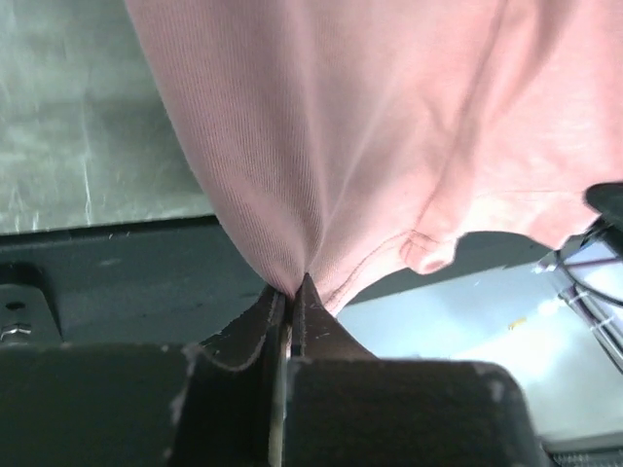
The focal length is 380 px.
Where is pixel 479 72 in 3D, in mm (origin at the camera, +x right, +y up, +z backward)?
(70, 67, -155)

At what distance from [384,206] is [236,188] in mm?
94

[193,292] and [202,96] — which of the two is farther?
[193,292]

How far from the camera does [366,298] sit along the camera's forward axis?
0.317 m

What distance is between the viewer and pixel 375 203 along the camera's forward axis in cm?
18.6

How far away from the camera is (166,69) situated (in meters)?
0.101

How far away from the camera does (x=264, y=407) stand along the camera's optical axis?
60 mm

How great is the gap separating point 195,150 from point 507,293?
52.9cm

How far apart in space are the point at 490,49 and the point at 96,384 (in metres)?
0.169

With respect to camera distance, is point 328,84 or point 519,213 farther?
point 519,213

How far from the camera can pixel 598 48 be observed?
0.152m

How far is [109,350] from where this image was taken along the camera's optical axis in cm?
3.4

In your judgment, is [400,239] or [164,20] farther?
[400,239]

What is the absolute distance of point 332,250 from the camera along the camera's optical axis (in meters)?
0.188

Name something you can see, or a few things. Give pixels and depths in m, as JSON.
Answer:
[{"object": "marble table", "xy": [78, 117], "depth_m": 0.111}, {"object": "dusty-pink tee", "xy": [370, 126], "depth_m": 0.152}]

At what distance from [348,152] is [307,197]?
33mm

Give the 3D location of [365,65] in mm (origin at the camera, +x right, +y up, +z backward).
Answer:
(19, 59, -131)

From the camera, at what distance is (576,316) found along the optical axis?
2.678 ft
